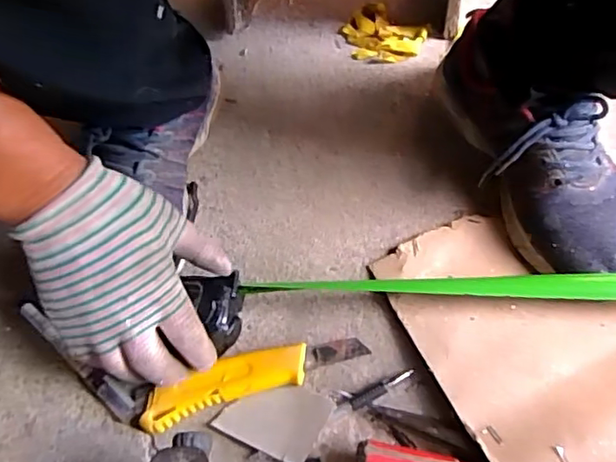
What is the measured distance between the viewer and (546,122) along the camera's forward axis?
44.8 centimetres

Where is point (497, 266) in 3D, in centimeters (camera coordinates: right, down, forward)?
(16.1, 3.0, 49.1)

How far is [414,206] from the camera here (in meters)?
0.531

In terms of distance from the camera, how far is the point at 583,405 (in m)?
0.409

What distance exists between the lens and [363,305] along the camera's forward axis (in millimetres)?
483

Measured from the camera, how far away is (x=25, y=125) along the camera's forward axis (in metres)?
0.362

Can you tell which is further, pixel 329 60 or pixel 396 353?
pixel 329 60

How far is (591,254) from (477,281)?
9.1 cm

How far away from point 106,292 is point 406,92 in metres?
0.366

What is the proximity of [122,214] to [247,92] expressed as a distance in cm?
26.4

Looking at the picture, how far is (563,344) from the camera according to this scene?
445mm

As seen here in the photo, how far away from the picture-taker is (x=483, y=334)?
455 mm

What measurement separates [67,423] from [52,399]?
2.4cm

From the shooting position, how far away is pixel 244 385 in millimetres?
443

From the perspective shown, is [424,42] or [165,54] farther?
[424,42]

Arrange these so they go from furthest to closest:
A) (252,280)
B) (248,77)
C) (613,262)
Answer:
(248,77), (252,280), (613,262)

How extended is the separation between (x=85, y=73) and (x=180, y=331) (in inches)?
6.92

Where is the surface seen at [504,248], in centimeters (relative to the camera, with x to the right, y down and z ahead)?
(16.9, 1.5, 49.7)

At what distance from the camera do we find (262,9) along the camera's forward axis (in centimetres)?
67.5

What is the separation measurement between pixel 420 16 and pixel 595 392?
17.83 inches

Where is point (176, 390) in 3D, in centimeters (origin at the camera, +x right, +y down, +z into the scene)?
(-9.7, 11.8, 44.2)

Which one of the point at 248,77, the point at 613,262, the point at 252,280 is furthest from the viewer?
the point at 248,77

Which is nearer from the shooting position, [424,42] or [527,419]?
[527,419]
